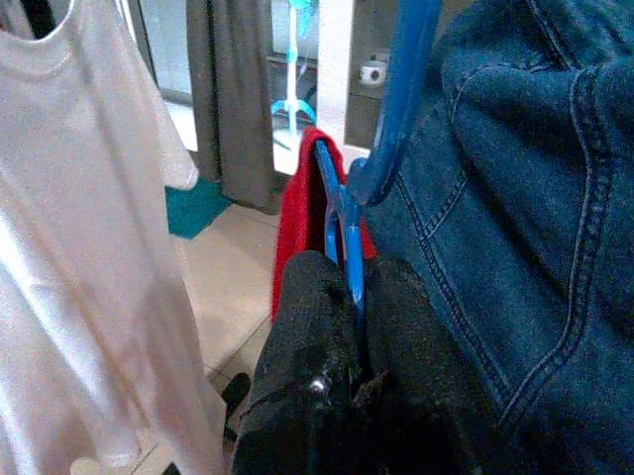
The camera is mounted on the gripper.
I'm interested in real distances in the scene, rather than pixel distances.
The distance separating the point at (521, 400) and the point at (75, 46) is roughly 0.414 m.
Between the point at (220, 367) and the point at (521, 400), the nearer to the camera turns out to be the point at (521, 400).
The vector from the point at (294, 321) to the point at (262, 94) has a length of 1.149 m.
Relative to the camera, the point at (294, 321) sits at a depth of 0.068 m.
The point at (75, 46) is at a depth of 0.343 m.
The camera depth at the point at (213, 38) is 1.046 m.
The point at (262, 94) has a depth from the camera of 1.129 m.
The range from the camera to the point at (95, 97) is 0.374 m.
